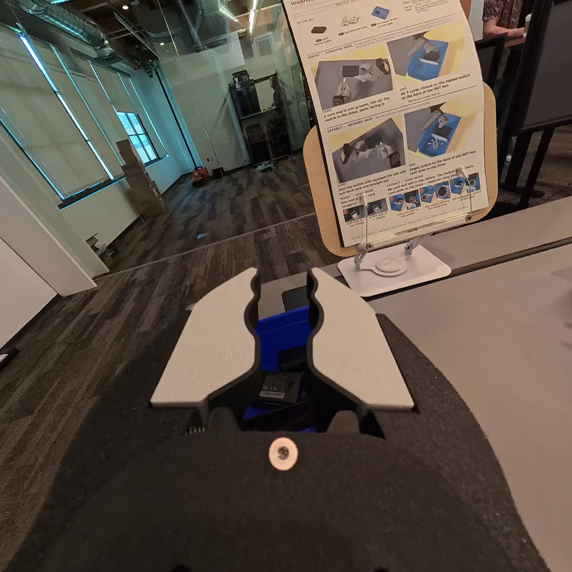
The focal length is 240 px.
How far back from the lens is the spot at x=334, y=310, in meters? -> 0.096 meters
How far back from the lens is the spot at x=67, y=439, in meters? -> 1.270 meters
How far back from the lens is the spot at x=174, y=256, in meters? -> 2.948 meters
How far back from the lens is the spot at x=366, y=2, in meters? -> 0.406 meters
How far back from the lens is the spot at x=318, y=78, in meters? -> 0.399 meters
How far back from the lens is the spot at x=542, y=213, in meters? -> 0.639 meters
